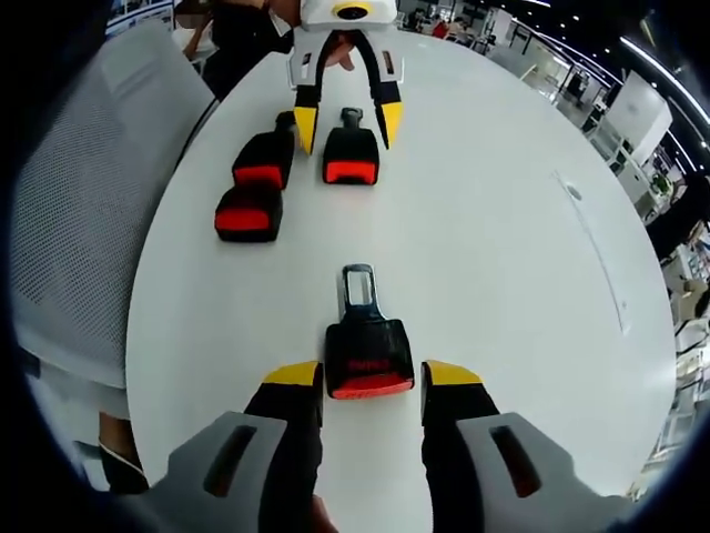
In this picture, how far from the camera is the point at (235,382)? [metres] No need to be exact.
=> Roughly 0.13 m.
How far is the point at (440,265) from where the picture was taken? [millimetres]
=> Close to 185 mm.
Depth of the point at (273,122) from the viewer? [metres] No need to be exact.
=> It's about 0.26 m away.
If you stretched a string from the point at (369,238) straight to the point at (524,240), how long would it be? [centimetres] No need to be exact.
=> Best guess: 18 cm.
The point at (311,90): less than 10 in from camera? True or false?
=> True
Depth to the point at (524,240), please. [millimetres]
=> It's roughly 215 mm from the lens.
